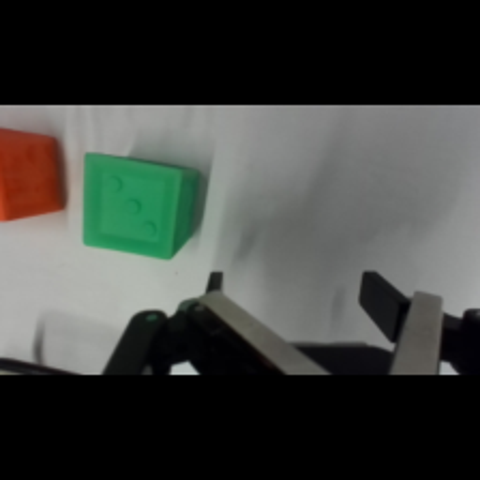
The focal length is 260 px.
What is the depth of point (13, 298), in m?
0.214
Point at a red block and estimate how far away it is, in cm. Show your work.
Pixel: (31, 174)
Opposite edges: (32, 133), (32, 215)
Apparent size = 215 − 133 = 82 px
Real size ≈ 5.3 cm
Depth = focal length × real size ÷ apparent size = 260 × 5.3 ÷ 82 = 16.8 cm
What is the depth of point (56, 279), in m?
0.209
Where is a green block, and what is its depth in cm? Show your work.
Pixel: (140, 204)
Opposite edges: (130, 251), (145, 162)
Apparent size = √((145 − 130)² + (251 − 162)²) = 90 px
Real size ≈ 5.1 cm
Depth = focal length × real size ÷ apparent size = 260 × 5.1 ÷ 90 = 14.7 cm
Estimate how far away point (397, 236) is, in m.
0.193
